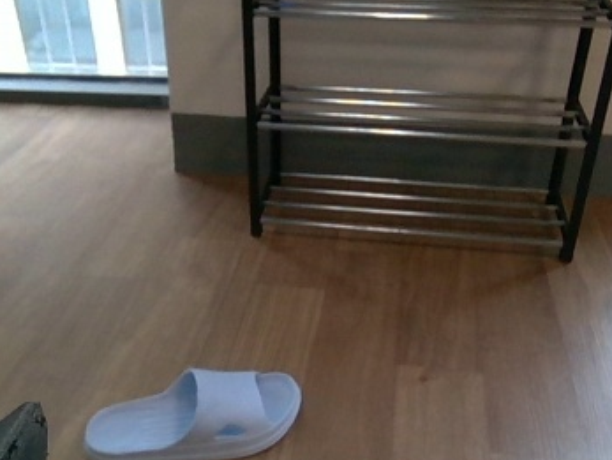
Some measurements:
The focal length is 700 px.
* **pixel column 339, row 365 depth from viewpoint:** 87.7 cm.
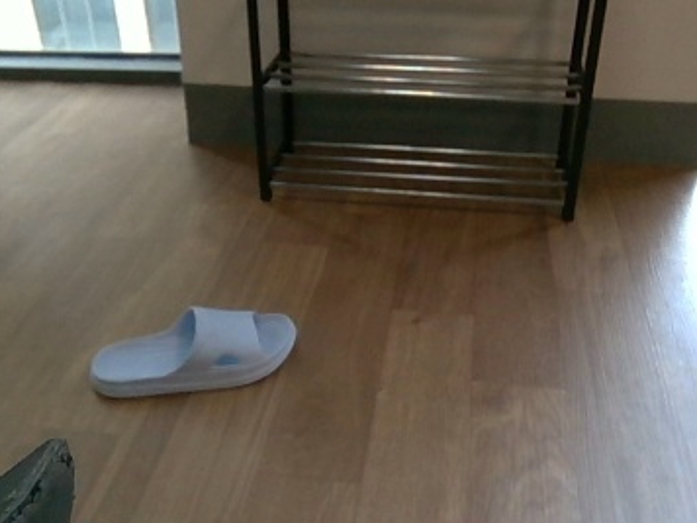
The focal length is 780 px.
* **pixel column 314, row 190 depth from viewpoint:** 135.1 cm.
